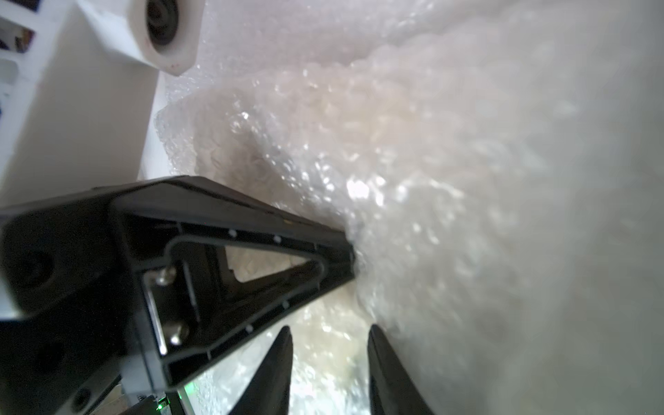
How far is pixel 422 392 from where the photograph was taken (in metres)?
0.090

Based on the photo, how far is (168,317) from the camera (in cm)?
7.8

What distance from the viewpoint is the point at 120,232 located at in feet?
0.221

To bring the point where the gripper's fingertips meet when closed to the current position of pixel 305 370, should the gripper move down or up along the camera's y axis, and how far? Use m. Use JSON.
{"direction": "down", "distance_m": 0.031}

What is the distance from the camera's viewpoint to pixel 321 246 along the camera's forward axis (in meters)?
0.093

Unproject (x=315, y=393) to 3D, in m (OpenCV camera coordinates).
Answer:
(-0.007, 0.091, 0.121)

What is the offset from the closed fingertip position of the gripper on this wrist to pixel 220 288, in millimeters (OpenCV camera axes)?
(-48, -17, 5)

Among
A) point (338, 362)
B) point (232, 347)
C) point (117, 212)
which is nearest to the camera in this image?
point (117, 212)

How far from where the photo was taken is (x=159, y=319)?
0.075 metres

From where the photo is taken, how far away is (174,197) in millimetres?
79

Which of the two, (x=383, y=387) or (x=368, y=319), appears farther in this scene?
(x=368, y=319)

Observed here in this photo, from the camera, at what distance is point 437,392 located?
0.087m

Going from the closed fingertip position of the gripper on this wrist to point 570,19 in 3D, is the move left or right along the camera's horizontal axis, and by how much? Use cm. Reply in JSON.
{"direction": "right", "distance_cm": 5.9}

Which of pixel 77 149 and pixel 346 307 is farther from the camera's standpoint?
pixel 346 307

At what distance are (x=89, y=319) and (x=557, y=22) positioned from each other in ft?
0.495

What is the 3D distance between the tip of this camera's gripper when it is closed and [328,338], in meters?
0.024

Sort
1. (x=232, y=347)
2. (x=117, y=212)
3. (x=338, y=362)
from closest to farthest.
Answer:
(x=117, y=212)
(x=232, y=347)
(x=338, y=362)

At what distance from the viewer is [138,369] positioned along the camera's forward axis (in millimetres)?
79

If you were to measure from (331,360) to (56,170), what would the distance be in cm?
12.6

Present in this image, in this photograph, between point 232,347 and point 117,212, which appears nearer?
point 117,212

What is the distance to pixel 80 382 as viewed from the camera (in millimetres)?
69

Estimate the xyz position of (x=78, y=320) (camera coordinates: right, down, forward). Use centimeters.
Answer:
(-7.3, 3.1, 6.7)

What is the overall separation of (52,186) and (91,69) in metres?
0.036

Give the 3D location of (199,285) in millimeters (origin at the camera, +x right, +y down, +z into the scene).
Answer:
(-49, 28, 87)

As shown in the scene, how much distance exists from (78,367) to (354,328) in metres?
0.095

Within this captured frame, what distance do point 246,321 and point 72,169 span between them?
0.076 metres
